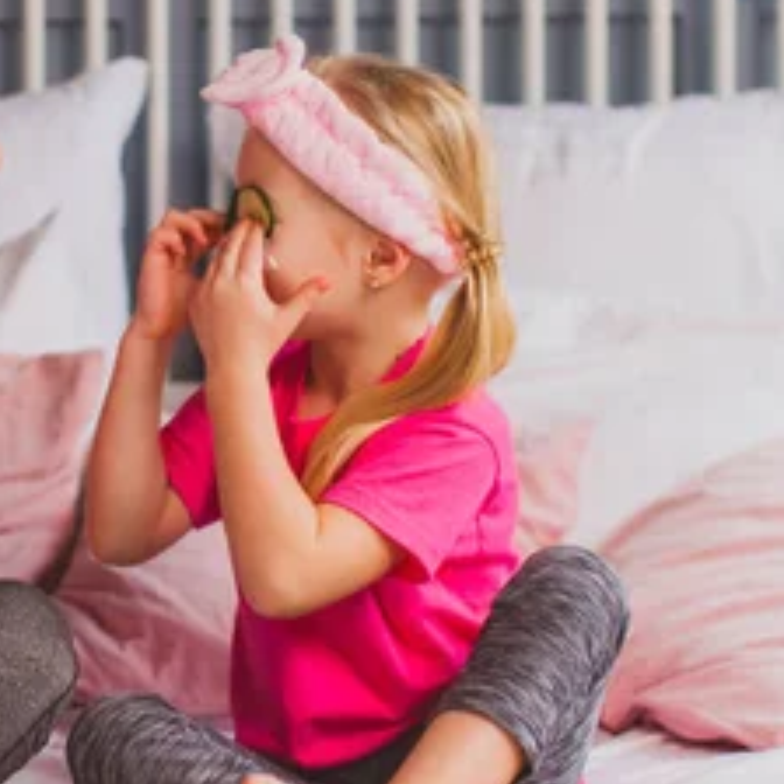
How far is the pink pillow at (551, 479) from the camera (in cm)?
204.3
